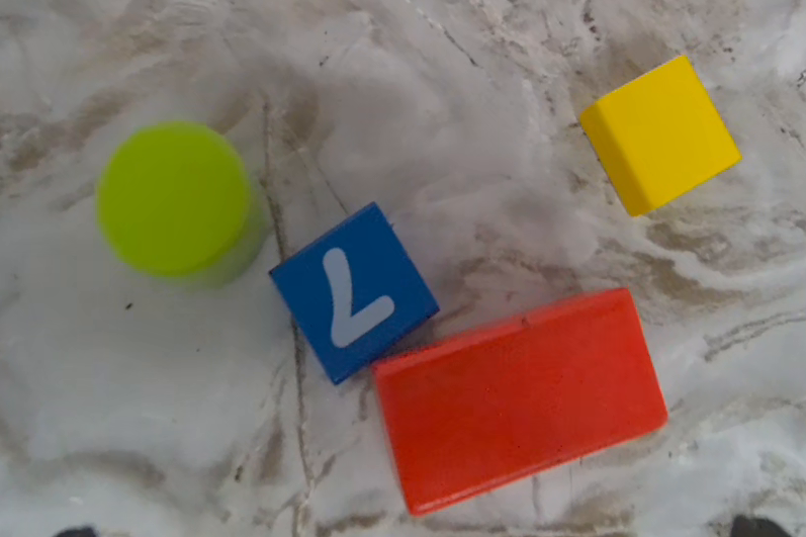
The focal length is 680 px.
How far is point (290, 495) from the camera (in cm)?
16.5
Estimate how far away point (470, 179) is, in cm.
18.5
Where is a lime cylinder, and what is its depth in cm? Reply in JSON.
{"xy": [180, 206], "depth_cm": 13.7}
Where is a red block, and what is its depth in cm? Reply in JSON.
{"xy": [530, 391], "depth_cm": 14.8}
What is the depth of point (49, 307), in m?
0.166
